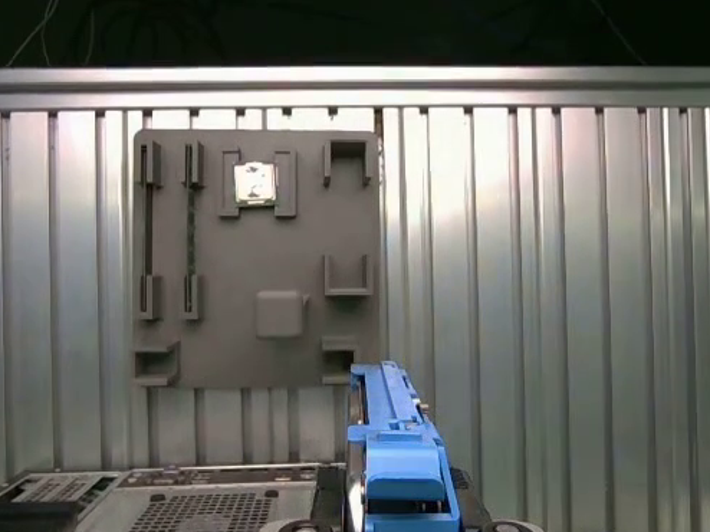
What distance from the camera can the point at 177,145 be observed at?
0.477m

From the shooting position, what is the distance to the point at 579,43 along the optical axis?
136.7cm

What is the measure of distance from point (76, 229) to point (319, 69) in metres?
0.250

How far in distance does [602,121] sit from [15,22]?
1367 millimetres

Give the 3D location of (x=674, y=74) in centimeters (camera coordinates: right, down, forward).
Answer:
(29.0, -17.4, 50.9)

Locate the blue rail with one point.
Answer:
[397,479]

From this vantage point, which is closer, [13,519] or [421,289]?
[13,519]

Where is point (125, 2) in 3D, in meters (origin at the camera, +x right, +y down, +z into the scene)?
(-0.534, -0.614, 1.321)

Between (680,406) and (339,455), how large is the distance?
1.017 feet

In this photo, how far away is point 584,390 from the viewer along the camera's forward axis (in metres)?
0.502

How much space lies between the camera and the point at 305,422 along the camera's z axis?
0.488m

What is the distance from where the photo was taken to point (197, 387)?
0.479m

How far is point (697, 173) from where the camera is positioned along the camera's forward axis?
0.512 meters

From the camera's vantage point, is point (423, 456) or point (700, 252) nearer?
point (423, 456)

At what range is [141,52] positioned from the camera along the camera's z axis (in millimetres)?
1320

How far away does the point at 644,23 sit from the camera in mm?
1374

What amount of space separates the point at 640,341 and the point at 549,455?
0.428ft

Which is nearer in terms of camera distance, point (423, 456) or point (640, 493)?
point (423, 456)

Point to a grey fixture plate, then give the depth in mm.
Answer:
(257, 263), 481 mm
